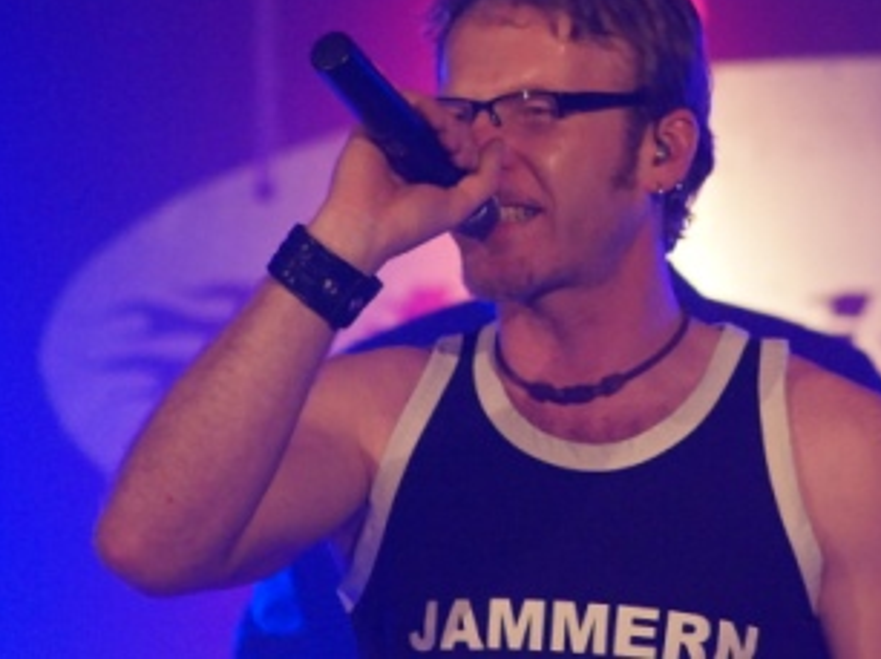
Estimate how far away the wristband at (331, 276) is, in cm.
740.0
